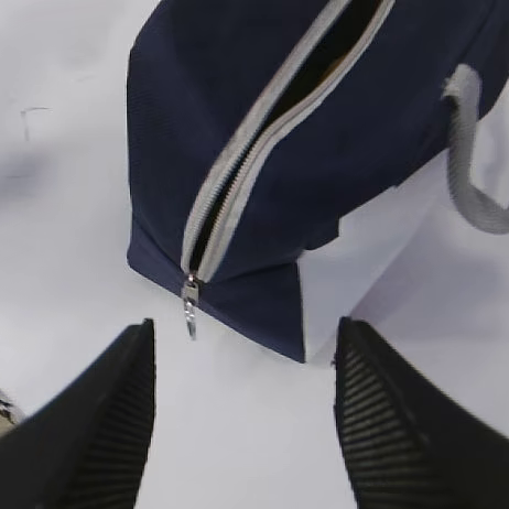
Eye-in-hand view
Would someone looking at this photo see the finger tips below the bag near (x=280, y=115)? Yes
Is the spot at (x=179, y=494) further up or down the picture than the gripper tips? Down
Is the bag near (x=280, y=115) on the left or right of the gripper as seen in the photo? Right
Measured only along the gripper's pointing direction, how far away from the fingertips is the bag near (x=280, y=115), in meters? Approximately 0.113 m
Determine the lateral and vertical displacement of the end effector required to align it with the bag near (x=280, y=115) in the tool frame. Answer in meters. Right 0.016 m; up 0.032 m
